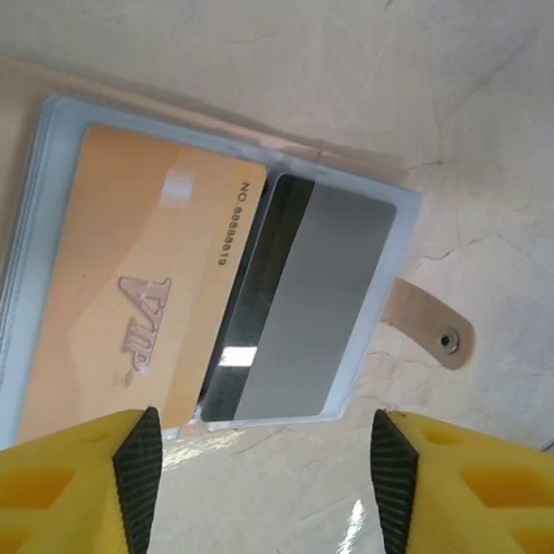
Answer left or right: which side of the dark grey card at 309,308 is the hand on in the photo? Left
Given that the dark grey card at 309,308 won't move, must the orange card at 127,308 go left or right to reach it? Right
